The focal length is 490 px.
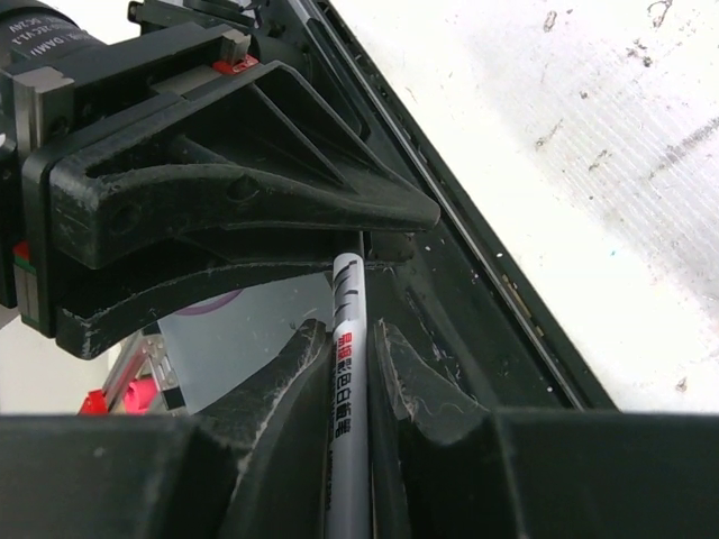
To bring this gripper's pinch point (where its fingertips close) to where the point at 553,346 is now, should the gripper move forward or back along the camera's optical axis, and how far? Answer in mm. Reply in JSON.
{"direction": "forward", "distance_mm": 157}

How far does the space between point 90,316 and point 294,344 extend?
2.15 inches

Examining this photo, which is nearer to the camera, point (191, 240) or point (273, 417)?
point (273, 417)

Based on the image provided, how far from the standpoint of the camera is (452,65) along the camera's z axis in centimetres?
34.2

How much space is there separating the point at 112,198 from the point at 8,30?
2.84 inches

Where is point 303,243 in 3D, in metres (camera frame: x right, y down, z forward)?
(-0.019, -0.009, 0.164)

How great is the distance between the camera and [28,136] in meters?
0.100

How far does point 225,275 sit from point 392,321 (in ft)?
0.842

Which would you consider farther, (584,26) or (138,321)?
(584,26)

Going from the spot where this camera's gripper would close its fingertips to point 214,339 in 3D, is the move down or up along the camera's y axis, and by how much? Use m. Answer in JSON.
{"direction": "down", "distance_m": 0.071}

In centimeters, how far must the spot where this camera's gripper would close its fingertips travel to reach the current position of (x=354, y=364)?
2.9

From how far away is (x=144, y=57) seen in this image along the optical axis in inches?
5.00

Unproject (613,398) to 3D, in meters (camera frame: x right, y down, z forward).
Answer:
(0.148, 0.075, 0.281)

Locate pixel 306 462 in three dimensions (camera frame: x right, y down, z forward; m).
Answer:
(-0.008, 0.029, 0.074)

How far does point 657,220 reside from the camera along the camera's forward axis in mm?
258

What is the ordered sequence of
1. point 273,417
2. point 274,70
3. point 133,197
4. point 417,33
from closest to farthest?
1. point 273,417
2. point 133,197
3. point 274,70
4. point 417,33

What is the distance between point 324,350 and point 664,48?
0.830ft

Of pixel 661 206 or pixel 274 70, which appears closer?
pixel 274 70

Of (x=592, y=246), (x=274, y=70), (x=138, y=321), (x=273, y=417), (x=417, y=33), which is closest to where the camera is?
(x=273, y=417)

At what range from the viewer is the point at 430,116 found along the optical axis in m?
0.359

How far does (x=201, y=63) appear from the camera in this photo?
0.153 metres

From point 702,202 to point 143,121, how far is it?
25.8 centimetres

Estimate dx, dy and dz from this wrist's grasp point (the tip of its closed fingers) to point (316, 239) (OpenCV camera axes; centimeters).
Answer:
(-1.2, -2.8, 1.7)

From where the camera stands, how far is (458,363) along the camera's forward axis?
14.05 inches

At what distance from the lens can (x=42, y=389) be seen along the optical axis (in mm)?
2062

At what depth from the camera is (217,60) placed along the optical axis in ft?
0.523

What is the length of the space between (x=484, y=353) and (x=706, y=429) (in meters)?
0.320
